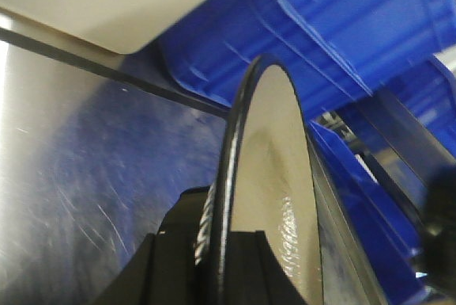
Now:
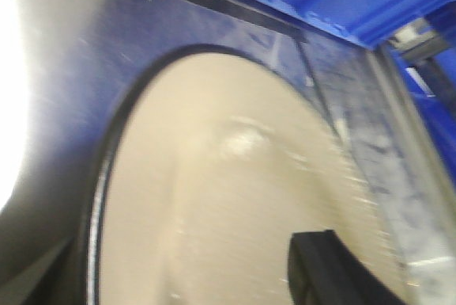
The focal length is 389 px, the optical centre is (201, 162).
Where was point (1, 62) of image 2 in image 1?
[47, 119]
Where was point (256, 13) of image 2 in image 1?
[199, 103]
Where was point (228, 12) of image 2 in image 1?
[177, 101]
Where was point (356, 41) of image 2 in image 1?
hidden
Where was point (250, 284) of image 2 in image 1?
hidden
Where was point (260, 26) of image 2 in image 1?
[201, 111]
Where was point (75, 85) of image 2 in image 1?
[82, 134]
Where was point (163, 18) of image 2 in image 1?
[135, 102]
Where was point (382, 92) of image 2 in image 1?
hidden
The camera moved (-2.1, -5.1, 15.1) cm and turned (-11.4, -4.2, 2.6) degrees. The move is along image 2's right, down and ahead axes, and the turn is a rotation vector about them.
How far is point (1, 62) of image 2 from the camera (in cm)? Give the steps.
Same point in image 1: (47, 119)
Lens distortion: small
With the camera's turn undone = (47, 119) rotated by (11.4, 4.2, -2.6) degrees = (70, 47)
Shift in x = 70 - 1 = 69 px
Pixels from centre = 70 - 201 = -131 px
Depth = (focal length * move right - pixels from centre * move ahead) / shift = (389 * (-2.1) - (-131) * 15.1) / 69 = (-816.9 - (-1978.1)) / 69 = 1161.2 / 69 = 16.8 cm
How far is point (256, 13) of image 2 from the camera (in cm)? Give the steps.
Same point in image 1: (199, 103)
Lens distortion: small
With the camera's turn undone = (199, 103) rotated by (11.4, 4.2, -2.6) degrees = (224, 19)
Shift in x = 224 - 256 = -32 px
Pixels from centre = 224 - 201 = 23 px
Depth = (focal length * move right - pixels from centre * move ahead) / shift = (389 * (-2.1) - 23 * 15.1) / (-32) = (-816.9 - 347.3) / (-32) = -1164.2 / (-32) = 36.4 cm
